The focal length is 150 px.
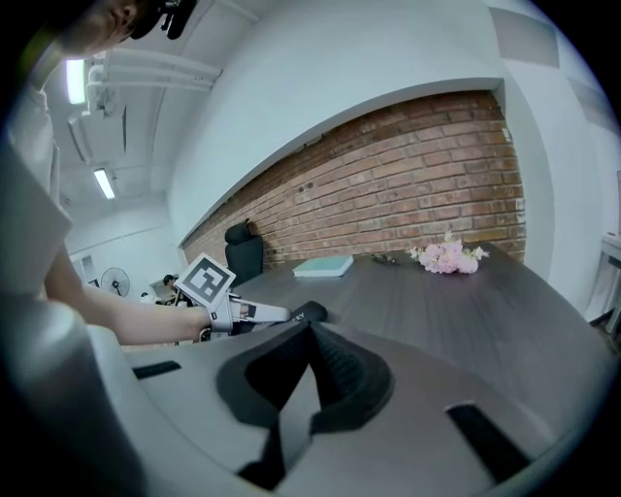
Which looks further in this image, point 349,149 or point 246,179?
point 246,179

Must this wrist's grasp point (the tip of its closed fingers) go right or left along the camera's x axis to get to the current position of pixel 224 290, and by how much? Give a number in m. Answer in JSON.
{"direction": "left", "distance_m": 0.121}

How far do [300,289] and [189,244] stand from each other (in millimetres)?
3406

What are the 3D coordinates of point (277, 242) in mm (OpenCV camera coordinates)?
(-267, -48, 1082)

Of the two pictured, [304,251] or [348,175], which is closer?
[348,175]

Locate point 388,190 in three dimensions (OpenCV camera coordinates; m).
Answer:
(0.352, -0.267, 0.603)

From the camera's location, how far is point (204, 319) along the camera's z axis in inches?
6.63

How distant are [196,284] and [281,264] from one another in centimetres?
82.5

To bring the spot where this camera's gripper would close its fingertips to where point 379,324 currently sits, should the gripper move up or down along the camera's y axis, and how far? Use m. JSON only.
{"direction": "down", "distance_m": 0.105}

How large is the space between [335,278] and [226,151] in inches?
49.57

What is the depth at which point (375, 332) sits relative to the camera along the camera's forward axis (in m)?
0.252

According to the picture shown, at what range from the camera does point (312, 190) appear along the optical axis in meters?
0.811

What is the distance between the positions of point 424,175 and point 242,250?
1274mm

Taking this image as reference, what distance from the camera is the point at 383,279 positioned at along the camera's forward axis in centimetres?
44.5

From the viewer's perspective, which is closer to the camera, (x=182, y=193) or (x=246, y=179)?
(x=246, y=179)

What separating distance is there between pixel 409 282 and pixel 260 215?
107.5 cm

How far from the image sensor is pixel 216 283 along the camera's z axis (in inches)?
7.38

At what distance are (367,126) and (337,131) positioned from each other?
15.8 centimetres

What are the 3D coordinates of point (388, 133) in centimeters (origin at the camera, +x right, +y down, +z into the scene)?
(34.9, -52.7, 52.0)

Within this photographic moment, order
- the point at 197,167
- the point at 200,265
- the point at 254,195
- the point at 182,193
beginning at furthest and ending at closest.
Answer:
the point at 182,193 > the point at 197,167 > the point at 254,195 > the point at 200,265

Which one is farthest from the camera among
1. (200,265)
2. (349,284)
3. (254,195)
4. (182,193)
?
(182,193)

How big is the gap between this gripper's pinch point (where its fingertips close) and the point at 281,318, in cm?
15.5

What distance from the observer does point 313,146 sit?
0.726 m

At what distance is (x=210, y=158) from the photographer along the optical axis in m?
1.123

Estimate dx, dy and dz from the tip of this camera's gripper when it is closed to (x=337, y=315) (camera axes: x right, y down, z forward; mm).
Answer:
(68, 112, 229)

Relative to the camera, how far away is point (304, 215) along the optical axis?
886 millimetres

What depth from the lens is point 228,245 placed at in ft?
4.016
